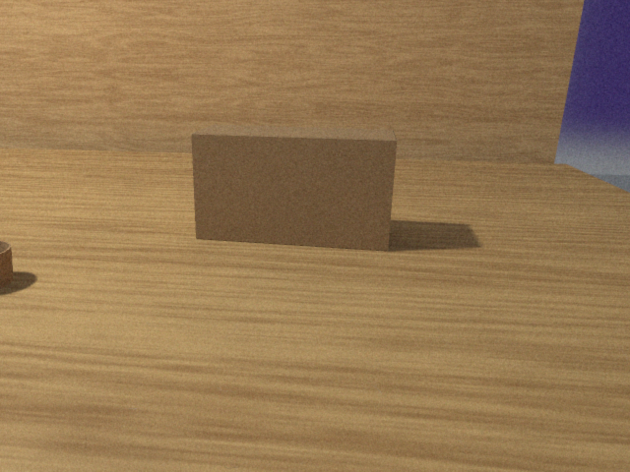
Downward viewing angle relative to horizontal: 19 deg
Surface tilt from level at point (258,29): 90 deg
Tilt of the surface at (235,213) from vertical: 0 deg
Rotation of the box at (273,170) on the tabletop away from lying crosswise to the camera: 6 deg
